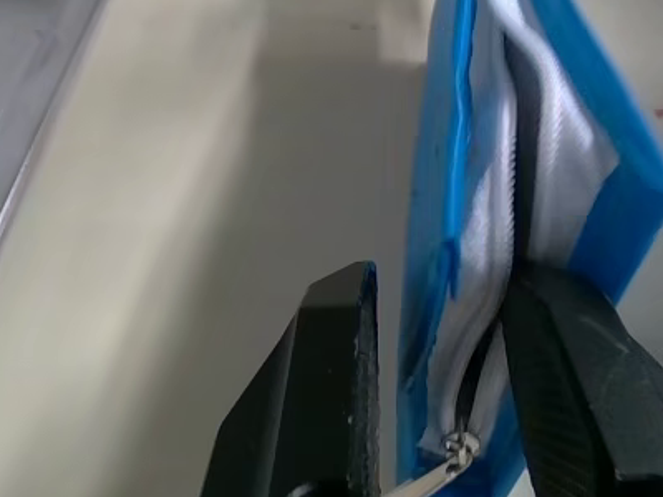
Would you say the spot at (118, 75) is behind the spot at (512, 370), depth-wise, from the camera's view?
yes

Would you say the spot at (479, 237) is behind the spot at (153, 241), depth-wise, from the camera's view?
no

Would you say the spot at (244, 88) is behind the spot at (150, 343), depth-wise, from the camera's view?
yes

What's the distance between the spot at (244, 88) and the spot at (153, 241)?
76 millimetres

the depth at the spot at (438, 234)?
87 millimetres

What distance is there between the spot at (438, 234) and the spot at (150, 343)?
97 millimetres

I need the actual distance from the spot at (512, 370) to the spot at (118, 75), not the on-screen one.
196 millimetres

